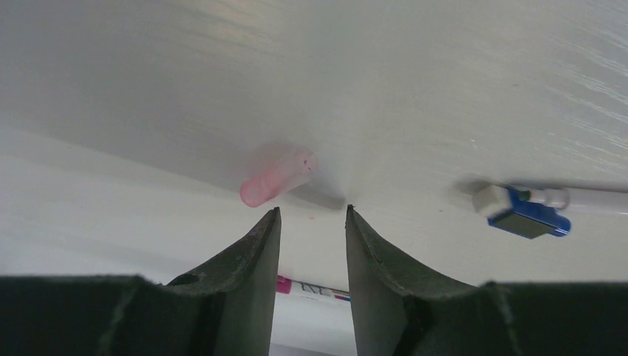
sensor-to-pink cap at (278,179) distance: 13.8cm
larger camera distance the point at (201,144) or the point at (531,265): The point at (531,265)
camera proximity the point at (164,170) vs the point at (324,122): The point at (324,122)
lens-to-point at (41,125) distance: 13.0cm
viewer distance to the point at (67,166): 15.5cm
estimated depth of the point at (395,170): 12.4cm
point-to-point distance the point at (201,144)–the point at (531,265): 18.5cm
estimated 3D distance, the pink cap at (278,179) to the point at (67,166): 10.8cm
